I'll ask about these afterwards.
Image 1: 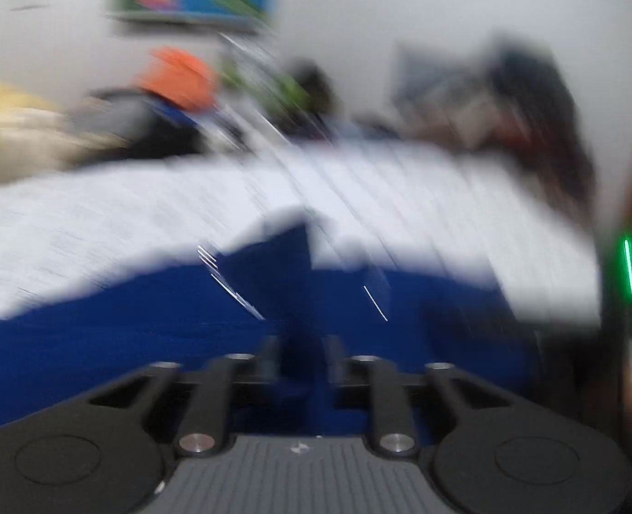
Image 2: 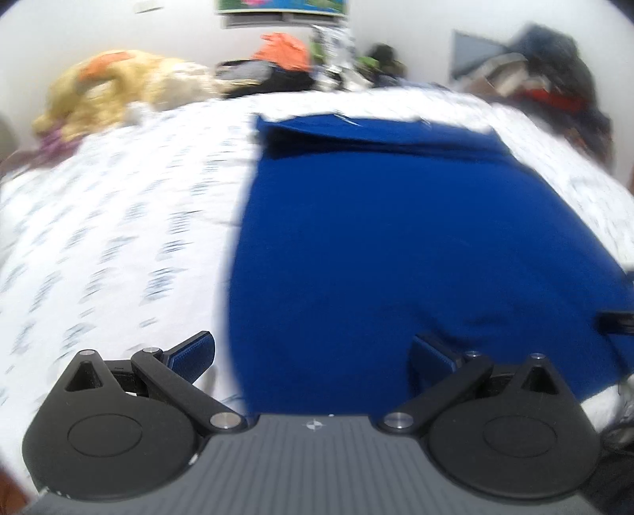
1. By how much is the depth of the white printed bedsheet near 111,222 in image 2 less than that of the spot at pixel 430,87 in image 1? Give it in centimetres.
164.3 cm
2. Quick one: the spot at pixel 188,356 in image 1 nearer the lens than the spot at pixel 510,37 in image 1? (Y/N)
Y
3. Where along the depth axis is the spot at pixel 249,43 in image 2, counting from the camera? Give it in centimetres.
191.7 cm
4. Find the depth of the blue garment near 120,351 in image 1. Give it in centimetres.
21.1 cm
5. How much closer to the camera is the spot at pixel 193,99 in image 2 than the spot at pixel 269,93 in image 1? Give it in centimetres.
170.5 cm
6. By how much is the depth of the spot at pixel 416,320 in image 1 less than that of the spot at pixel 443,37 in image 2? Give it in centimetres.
166.7 cm
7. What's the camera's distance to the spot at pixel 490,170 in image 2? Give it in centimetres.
31.1 cm
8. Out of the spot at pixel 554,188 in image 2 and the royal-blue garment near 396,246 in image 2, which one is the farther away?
the spot at pixel 554,188 in image 2
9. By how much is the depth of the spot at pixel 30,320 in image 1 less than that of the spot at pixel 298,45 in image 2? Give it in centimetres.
119.1 cm
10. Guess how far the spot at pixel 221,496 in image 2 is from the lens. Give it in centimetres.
3.8 cm
